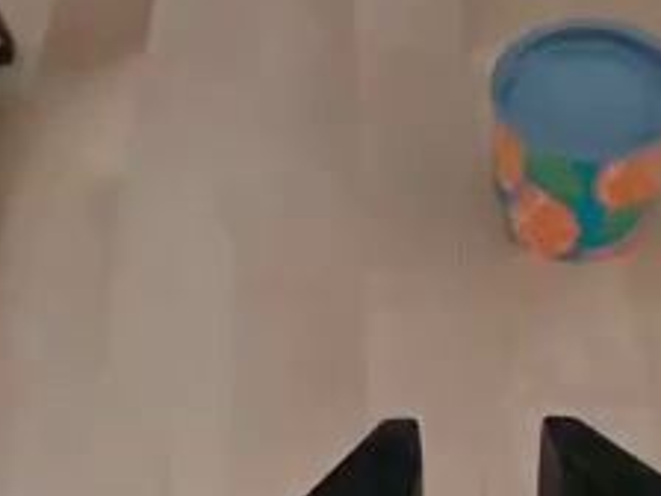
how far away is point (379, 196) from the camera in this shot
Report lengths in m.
0.369 m
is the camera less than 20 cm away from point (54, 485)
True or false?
false
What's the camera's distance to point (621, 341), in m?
0.321 m
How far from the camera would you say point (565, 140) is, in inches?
12.1 in
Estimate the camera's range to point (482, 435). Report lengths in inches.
12.1 in
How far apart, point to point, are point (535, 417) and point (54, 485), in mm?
159 mm
